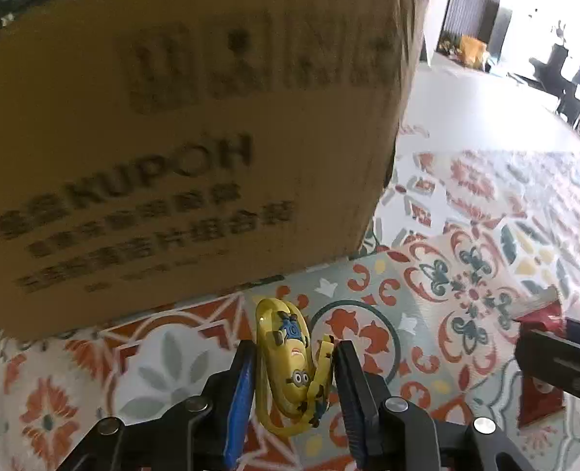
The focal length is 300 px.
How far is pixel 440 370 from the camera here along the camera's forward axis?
134 mm

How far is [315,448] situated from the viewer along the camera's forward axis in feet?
0.363

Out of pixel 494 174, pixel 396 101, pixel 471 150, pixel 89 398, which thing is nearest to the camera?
pixel 396 101

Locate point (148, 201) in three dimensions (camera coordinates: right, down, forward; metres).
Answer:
(-0.049, -0.013, 0.095)

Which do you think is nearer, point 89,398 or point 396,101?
point 396,101

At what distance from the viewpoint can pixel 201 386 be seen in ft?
0.420

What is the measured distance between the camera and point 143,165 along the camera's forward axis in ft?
0.276

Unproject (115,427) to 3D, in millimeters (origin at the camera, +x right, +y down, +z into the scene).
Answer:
(-49, 51, 59)

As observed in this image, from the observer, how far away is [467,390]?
4.93 inches

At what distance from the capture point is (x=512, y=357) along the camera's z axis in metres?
0.136

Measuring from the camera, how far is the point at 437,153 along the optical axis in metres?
0.265

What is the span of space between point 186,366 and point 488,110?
523 millimetres

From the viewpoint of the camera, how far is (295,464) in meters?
0.105

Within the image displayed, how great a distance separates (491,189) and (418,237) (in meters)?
0.123

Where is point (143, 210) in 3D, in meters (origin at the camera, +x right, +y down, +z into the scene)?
(-0.052, -0.010, 0.097)

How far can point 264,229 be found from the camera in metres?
0.128

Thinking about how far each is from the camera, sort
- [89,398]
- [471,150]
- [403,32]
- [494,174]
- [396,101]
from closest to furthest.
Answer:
[403,32] → [396,101] → [89,398] → [494,174] → [471,150]

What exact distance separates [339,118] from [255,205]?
0.150 feet

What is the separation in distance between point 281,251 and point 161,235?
0.195 ft

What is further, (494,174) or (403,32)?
(494,174)

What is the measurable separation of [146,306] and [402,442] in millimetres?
136

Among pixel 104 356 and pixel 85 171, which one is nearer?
pixel 85 171

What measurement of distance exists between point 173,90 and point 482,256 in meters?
0.212
